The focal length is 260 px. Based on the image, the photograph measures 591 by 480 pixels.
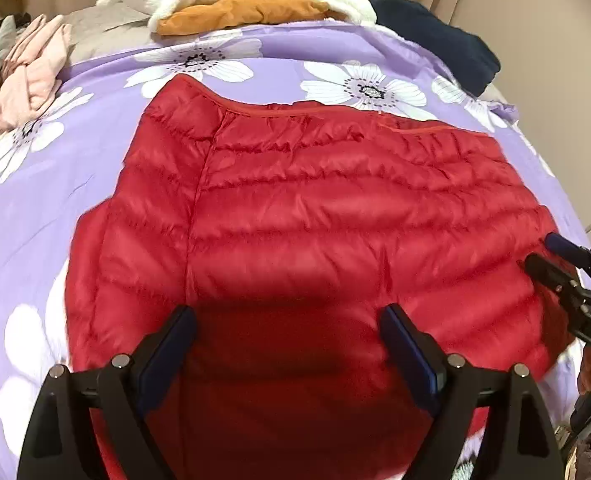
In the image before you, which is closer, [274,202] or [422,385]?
[422,385]

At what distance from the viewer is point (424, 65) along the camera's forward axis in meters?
0.40

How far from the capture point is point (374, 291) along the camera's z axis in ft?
0.42

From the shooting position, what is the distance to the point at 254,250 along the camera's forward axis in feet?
0.42

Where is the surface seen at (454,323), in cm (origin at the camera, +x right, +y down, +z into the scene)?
(9.0, 4.7, 12.0)

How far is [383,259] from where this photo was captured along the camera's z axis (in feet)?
0.42

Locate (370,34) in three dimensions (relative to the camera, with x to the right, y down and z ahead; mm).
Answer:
(147, -399, 364)

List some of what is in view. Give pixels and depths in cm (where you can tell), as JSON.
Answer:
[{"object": "purple flowered bedspread", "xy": [39, 183]}, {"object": "wall", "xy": [562, 49]}, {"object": "red puffer jacket", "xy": [311, 224], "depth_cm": 13.8}, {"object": "navy garment", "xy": [436, 40]}]

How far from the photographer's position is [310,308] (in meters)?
0.12

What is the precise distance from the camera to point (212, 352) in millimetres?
111

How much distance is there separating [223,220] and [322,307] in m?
0.07

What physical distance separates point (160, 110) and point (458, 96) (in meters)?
0.56

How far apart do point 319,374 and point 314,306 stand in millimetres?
35

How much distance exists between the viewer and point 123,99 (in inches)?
10.42

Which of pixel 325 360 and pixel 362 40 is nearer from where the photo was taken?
pixel 325 360

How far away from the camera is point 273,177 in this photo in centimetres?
15.5

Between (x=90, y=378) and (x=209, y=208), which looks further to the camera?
(x=209, y=208)

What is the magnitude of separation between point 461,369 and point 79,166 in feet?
1.12
